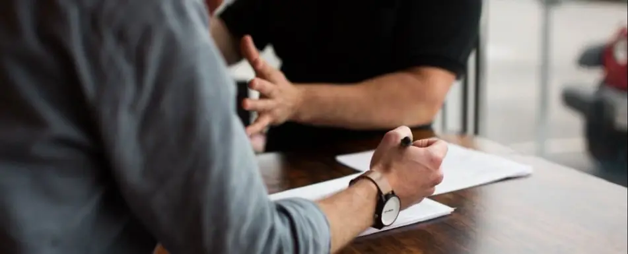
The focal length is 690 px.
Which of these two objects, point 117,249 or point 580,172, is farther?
point 580,172

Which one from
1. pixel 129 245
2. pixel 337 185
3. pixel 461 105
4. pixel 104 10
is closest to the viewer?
pixel 104 10

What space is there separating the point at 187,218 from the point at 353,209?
0.70 ft

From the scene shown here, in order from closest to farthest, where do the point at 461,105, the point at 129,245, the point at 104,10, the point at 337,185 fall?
1. the point at 104,10
2. the point at 129,245
3. the point at 337,185
4. the point at 461,105

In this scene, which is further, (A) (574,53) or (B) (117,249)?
(A) (574,53)

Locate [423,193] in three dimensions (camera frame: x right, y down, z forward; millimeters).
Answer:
(126, 77, 796)

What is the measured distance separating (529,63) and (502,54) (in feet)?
0.45

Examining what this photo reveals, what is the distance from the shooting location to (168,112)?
0.53m

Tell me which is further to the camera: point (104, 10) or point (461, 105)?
point (461, 105)

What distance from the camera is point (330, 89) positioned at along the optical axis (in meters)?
1.26

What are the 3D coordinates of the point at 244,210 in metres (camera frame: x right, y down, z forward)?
(-0.06, 0.07, 0.57)

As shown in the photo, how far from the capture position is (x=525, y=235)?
0.84 meters

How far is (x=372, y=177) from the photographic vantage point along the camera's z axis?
2.49 feet

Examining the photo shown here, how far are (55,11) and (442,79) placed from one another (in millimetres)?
913

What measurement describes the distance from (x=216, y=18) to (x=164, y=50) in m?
1.00

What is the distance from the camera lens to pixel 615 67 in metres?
2.29

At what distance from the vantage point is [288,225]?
0.63m

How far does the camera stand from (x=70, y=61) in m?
0.52

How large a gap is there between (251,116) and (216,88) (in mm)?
696

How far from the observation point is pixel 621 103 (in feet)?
7.49

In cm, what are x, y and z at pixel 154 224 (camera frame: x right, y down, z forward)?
(-13, 8, 57)

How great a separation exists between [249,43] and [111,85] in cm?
61

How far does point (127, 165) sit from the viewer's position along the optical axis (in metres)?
0.54
